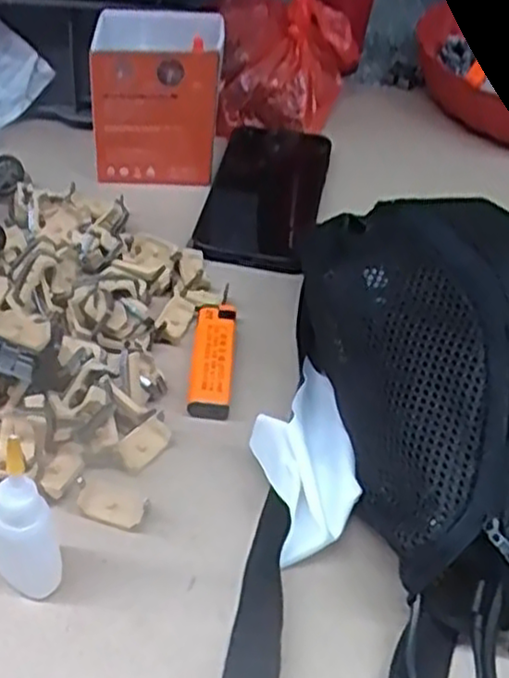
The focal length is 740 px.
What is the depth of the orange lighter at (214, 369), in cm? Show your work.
Endpoints: (223, 304), (211, 419)
Actual size ≈ 6.7 cm
Size in the image = √((223 − 211)² + (419 − 304)²) = 116 px
Distance = focal length × actual size ÷ size in the image = 740 × 6.7 ÷ 116 = 42.7 cm
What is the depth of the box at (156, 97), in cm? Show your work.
Endpoints: (156, 10), (156, 183)
Actual size ≈ 12.7 cm
Size in the image = 183 − 10 = 173 px
Distance = focal length × actual size ÷ size in the image = 740 × 12.7 ÷ 173 = 54.3 cm
